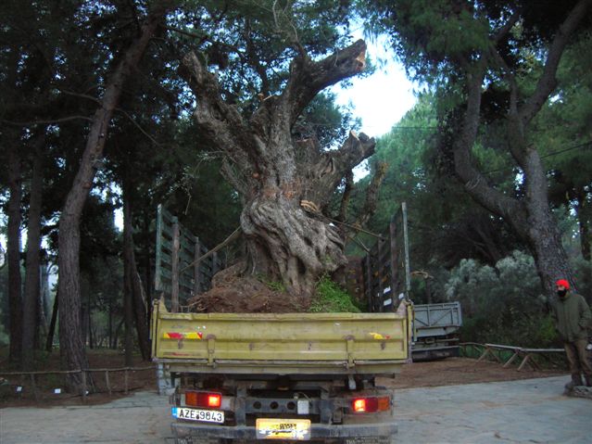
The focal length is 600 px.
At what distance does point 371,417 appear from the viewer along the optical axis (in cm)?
546

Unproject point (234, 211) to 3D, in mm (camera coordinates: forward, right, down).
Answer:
(20908, -2147, -357)

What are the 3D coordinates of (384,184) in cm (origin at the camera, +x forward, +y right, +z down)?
(3084, 456, -192)

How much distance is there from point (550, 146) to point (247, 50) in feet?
32.5

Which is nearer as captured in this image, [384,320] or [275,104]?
[384,320]

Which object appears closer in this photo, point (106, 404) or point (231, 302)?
point (231, 302)

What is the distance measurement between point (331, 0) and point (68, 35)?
6.24 m

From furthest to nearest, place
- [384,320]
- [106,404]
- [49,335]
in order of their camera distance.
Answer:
[49,335] → [106,404] → [384,320]

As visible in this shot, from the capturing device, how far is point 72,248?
41.0 feet

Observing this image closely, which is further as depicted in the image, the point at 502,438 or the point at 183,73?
the point at 183,73

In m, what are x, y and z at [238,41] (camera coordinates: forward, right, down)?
(16.10, -1.55, -4.88)

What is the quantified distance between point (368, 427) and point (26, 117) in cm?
1200

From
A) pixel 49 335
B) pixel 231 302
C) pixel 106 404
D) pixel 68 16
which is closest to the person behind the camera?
pixel 231 302

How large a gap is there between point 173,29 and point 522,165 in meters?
8.81

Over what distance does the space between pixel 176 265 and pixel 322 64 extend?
12.8ft

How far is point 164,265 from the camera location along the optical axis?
7173 mm

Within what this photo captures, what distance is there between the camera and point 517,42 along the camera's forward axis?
16011mm

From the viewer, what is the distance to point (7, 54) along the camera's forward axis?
1383 cm

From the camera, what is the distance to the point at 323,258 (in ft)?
25.0

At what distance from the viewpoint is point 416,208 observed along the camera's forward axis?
21575 mm

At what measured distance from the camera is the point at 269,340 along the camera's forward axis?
212 inches

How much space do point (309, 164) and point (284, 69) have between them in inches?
342

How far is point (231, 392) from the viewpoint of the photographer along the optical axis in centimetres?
563
